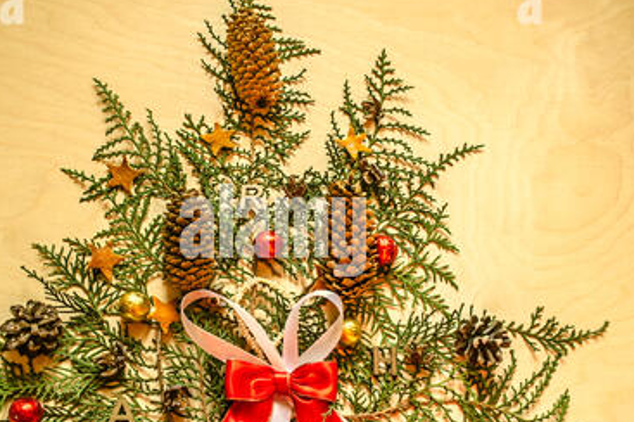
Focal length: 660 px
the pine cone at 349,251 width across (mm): 36
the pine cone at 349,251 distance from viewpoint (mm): 489
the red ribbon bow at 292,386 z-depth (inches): 18.8
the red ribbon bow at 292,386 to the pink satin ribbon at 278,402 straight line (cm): 2.0
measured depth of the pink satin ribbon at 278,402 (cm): 48.8
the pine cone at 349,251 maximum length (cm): 9.4
